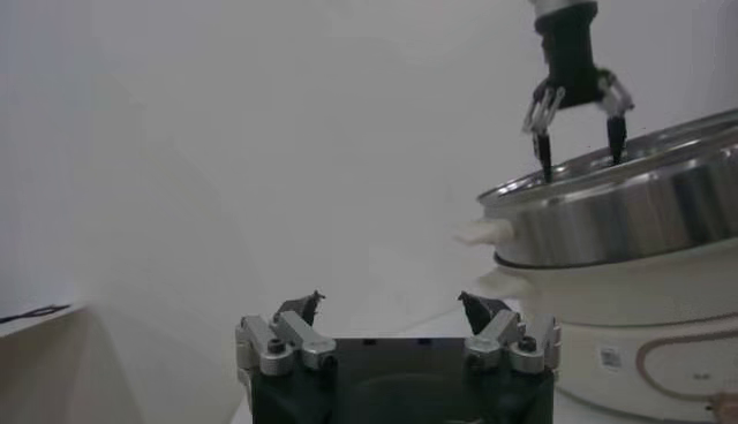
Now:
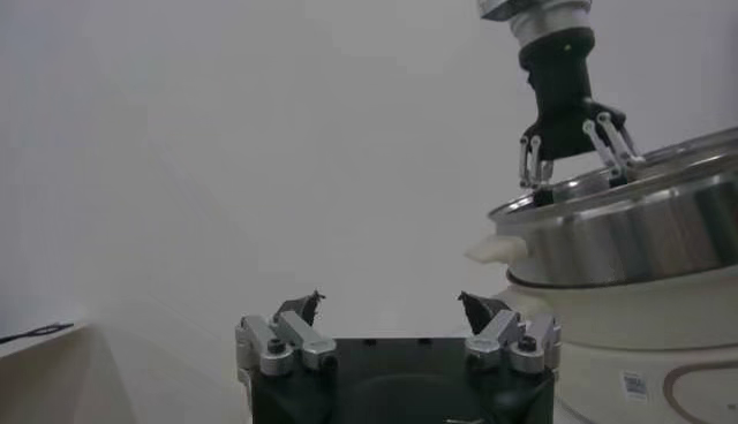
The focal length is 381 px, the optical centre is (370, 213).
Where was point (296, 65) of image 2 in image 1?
[290, 48]
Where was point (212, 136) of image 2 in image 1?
[206, 119]
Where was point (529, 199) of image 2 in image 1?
[517, 184]
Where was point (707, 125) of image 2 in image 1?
[696, 111]
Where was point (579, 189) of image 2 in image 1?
[565, 174]
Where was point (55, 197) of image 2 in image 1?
[49, 180]
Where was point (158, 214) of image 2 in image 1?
[152, 197]
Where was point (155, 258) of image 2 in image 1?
[150, 241]
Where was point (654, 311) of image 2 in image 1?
[631, 289]
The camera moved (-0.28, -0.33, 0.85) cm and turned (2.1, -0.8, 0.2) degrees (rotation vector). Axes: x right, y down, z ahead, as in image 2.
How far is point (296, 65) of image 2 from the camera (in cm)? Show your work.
Match in image 1: (290, 48)
Lens distortion: small
Corrected for the turn = (290, 48) rotated by (-2.1, 0.8, -0.2) degrees = (296, 65)
Disparity in x = 296 − 296 = 0 px, too small to triangulate
Depth ≈ 66.7 cm
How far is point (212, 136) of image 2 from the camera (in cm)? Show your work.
Match in image 1: (206, 119)
Lens distortion: small
Corrected for the turn = (206, 119) rotated by (-2.1, 0.8, -0.2) degrees = (213, 135)
Disparity in x = 213 − 212 = 1 px, too small to triangulate
Depth ≈ 65.3 cm
